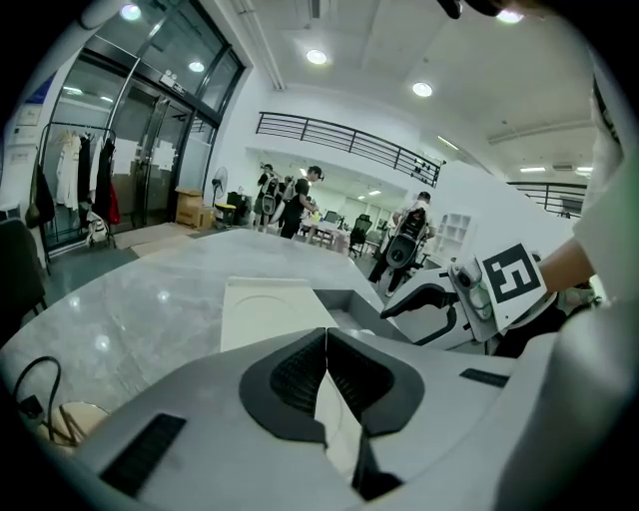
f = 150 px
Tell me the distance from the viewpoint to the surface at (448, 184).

roughly 325.5 cm

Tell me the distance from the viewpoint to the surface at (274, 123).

roughly 362.9 cm

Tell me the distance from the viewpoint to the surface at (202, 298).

roughly 23.5 cm

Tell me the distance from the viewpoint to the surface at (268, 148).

roughly 371.3 cm

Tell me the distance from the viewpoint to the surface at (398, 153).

roughly 380.2 cm

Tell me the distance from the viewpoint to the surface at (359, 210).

roughly 599.9 cm

